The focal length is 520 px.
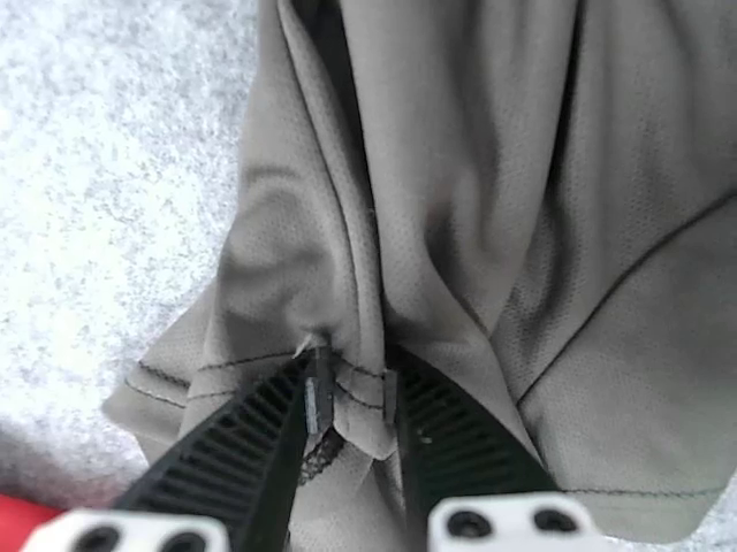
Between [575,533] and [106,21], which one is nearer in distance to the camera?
[575,533]

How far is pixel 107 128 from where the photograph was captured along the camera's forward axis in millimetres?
152

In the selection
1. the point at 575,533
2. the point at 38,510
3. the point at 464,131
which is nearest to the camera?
the point at 575,533

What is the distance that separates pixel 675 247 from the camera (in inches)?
5.13

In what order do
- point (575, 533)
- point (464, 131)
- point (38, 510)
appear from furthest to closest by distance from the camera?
point (38, 510), point (464, 131), point (575, 533)

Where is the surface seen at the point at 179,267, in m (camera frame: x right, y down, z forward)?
(-0.059, -0.004, 0.162)

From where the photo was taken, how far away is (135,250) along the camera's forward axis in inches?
6.39

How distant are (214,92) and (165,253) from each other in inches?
2.01

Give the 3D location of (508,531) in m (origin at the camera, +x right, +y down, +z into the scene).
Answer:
(0.019, 0.035, 0.071)

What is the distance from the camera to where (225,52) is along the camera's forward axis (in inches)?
5.52

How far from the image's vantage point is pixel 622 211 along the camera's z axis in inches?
5.10

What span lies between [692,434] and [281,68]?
0.14 m

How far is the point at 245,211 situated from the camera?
13.5cm

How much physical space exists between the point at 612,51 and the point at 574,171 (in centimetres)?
2.8

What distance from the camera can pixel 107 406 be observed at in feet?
0.55

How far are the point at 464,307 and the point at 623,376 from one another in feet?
0.14

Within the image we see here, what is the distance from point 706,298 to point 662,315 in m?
0.01

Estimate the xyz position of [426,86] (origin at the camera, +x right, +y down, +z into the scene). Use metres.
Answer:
(0.013, -0.043, 0.116)

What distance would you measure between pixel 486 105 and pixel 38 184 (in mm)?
134

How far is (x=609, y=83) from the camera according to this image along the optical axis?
0.401ft

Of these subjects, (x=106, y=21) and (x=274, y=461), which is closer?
(x=274, y=461)

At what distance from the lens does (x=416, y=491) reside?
8.6 cm

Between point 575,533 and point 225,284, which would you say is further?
point 225,284
